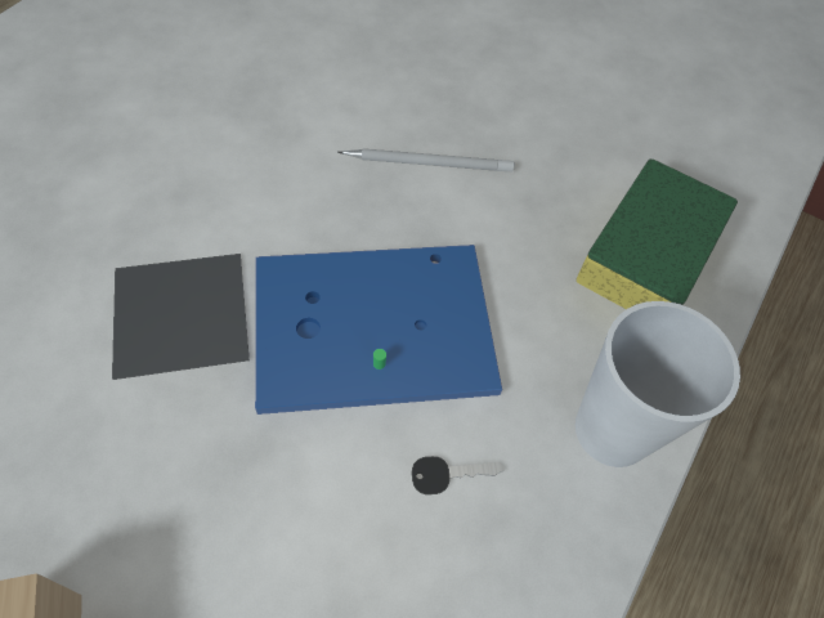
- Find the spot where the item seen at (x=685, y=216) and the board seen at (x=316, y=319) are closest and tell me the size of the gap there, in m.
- 0.069 m
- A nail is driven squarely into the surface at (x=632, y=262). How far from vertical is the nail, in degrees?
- 0°
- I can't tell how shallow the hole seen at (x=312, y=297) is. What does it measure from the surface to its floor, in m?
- 0.007 m
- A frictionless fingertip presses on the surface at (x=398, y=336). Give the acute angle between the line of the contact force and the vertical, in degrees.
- 0°
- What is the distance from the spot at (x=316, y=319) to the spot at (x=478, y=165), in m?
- 0.183 m
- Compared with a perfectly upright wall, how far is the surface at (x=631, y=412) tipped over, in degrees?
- 6°
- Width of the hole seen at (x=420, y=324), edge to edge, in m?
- 0.008 m
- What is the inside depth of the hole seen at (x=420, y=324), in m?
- 0.004 m
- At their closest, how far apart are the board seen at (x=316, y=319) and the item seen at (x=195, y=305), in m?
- 0.005 m
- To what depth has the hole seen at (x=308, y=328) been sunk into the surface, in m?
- 0.006 m
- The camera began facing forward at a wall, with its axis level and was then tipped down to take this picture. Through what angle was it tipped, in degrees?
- 59°
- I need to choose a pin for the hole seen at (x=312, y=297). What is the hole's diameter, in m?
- 0.010 m
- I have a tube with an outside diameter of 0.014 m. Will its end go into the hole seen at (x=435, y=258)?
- Nope
